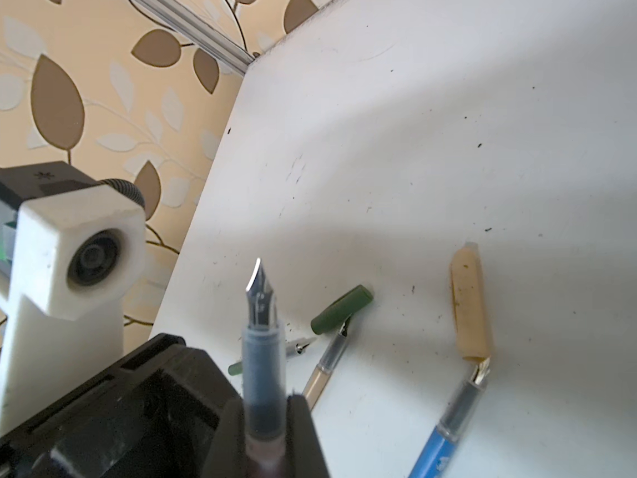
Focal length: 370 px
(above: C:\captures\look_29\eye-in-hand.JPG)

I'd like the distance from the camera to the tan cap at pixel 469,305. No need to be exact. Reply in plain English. 22 cm, roughly.
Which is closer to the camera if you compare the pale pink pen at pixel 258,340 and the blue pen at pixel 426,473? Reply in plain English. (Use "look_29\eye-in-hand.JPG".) The pale pink pen, I think.
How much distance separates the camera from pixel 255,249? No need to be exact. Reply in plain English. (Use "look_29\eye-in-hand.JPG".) Estimated at 45 cm.
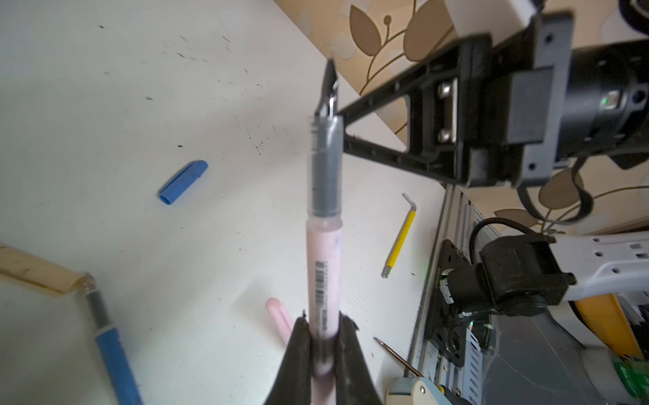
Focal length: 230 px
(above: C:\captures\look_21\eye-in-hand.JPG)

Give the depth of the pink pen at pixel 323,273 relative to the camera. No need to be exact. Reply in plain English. I'd say 7 cm.
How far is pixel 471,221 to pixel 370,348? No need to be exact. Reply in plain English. Approximately 43 cm.
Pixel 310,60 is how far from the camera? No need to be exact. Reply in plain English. Roughly 50 cm.
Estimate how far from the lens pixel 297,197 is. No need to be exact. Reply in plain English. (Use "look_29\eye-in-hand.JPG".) Pixel 297,197 sits about 41 cm away.
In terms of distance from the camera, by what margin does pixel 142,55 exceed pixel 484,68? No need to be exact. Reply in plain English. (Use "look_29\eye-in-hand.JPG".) Depth difference is 37 cm.
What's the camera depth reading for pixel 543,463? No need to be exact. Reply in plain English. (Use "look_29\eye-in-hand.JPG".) Somewhere near 19 cm.
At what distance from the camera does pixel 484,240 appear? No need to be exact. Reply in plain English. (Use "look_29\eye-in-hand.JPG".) It's roughly 24 cm from the lens.
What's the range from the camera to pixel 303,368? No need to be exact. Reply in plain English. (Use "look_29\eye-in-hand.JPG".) Its depth is about 32 cm.
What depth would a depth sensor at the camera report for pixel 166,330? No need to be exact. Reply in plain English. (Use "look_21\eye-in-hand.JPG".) About 18 cm from the camera.
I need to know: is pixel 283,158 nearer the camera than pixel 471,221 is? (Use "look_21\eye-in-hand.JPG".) yep
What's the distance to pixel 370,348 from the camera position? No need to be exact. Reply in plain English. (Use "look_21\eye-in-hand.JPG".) Looks like 27 cm.
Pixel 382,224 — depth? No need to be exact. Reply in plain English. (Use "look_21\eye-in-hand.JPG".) Its depth is about 38 cm.
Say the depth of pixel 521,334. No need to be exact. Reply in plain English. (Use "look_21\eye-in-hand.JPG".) About 44 cm.
